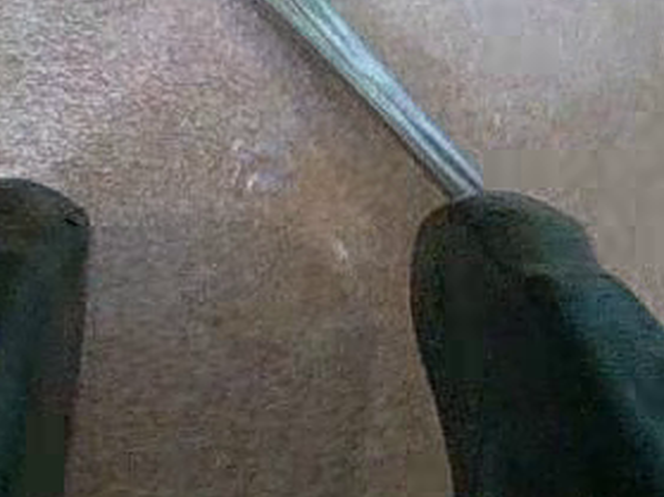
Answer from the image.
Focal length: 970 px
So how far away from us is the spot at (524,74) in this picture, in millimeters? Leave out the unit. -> 153
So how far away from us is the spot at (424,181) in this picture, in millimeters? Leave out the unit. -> 133
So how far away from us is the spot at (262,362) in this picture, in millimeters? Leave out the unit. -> 110
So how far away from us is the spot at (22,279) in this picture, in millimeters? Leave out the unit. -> 82
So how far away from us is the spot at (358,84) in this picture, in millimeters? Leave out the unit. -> 139
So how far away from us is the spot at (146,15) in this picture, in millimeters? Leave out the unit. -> 134
